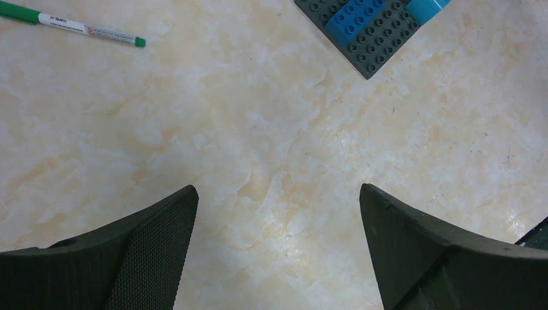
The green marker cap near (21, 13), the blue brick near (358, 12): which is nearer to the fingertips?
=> The blue brick.
